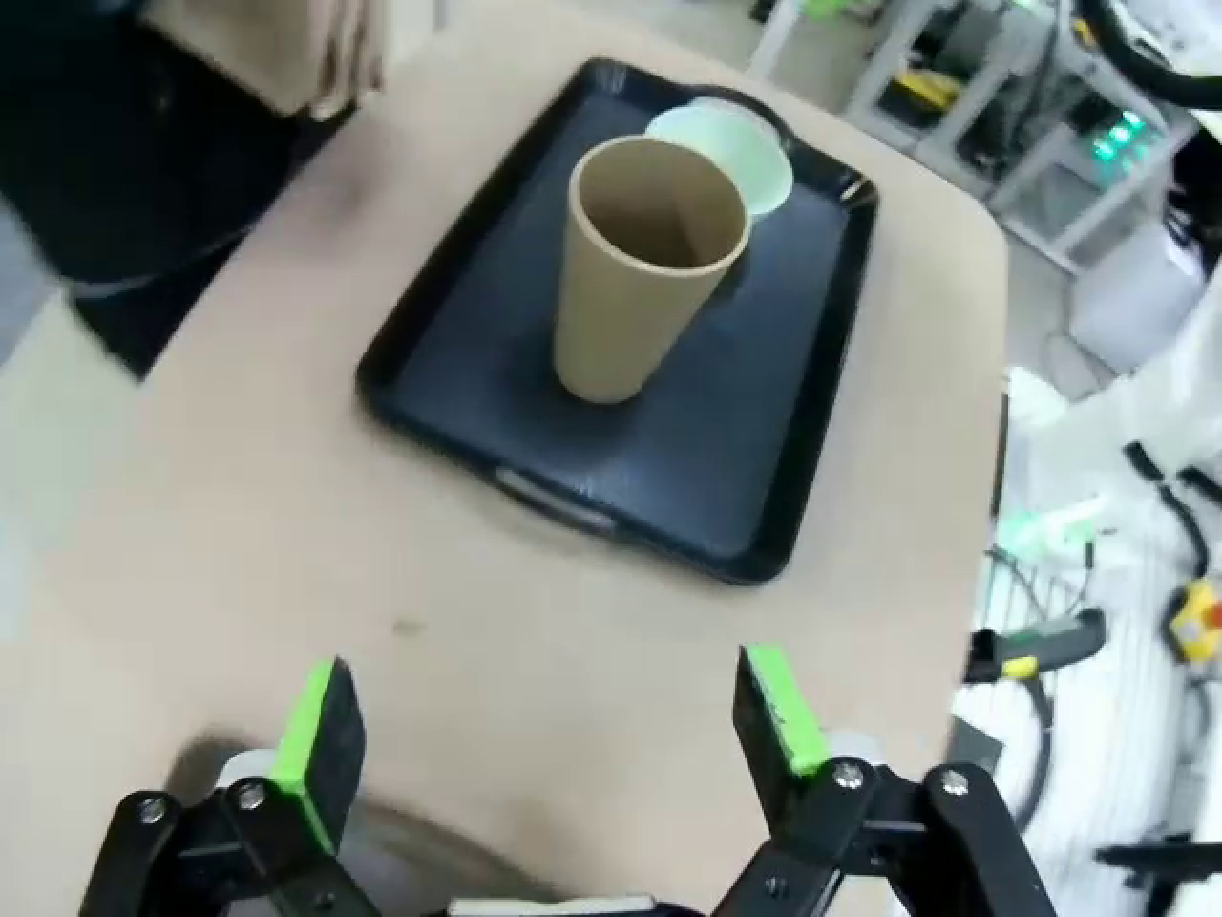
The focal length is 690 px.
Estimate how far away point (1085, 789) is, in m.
0.567
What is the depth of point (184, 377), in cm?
41.0
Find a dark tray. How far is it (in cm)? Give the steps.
Position in the image: (697, 469)
Endpoints: (470, 204), (832, 410)
Size in pixels = sqrt((832 - 470)**2 + (410 - 204)**2) = 417 px
Physical size ~ 29.1 cm
Distance from the camera = focal length * physical size / size in pixels = 690 * 29.1 / 417 = 48.2 cm
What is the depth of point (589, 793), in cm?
36.9
